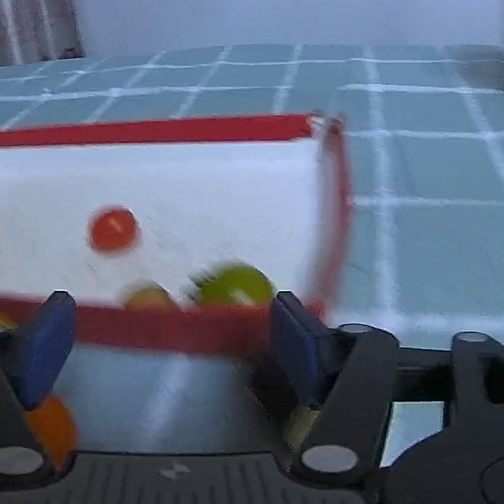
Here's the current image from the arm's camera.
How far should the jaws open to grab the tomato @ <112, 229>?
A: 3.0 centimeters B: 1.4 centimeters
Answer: A
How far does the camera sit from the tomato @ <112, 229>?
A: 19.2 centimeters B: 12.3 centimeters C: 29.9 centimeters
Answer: C
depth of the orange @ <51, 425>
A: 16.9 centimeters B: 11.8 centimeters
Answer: A
